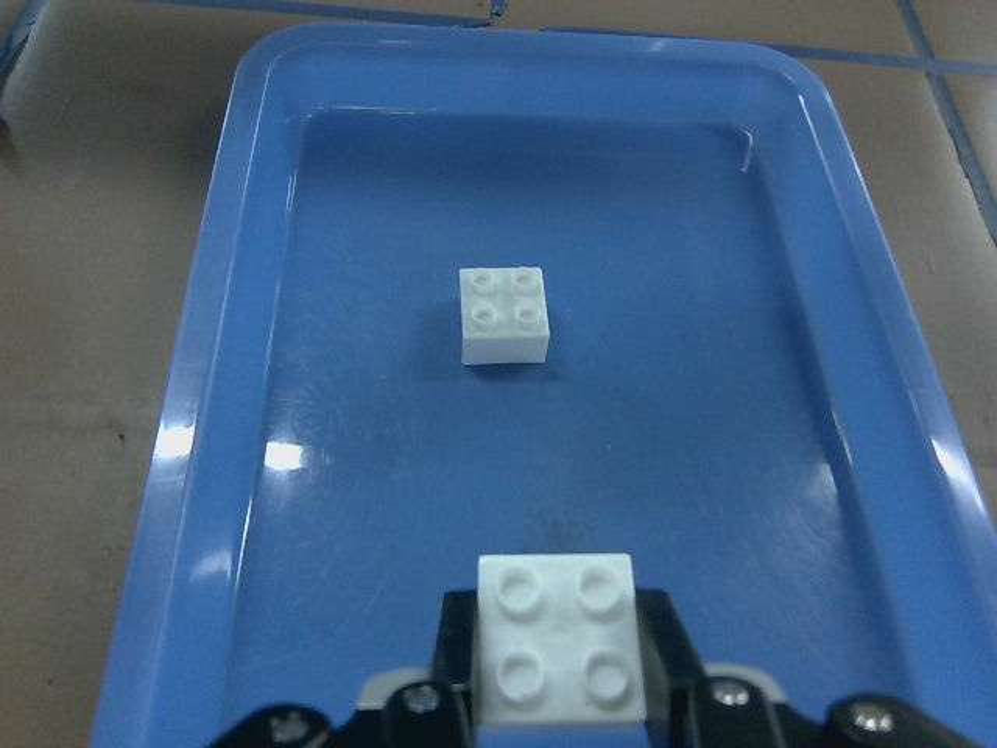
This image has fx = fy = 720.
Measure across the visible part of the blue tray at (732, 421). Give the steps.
Physical span ~ 26.5 cm
Edge pixels: (169, 385), (938, 385)
Span in pixels = 938 - 169 = 769 px
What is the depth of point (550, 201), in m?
0.33
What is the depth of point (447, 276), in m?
0.30
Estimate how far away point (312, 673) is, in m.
0.22
